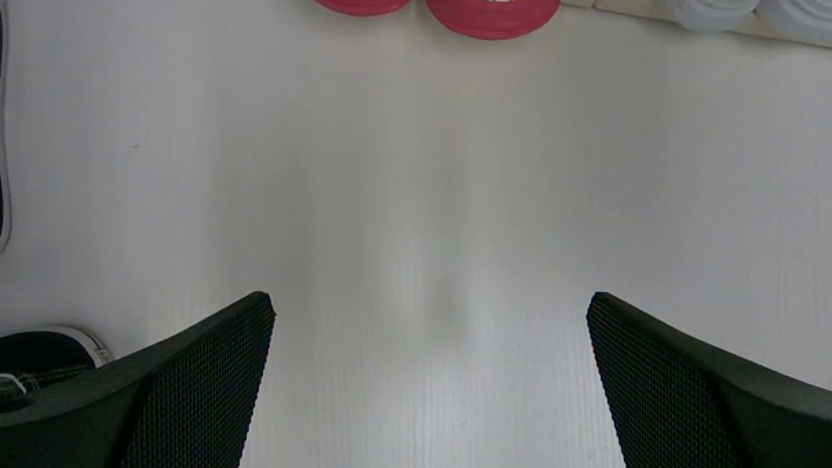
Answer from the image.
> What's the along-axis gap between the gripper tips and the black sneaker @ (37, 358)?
roughly 55 mm
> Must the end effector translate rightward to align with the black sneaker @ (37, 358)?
no
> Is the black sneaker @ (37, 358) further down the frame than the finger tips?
yes
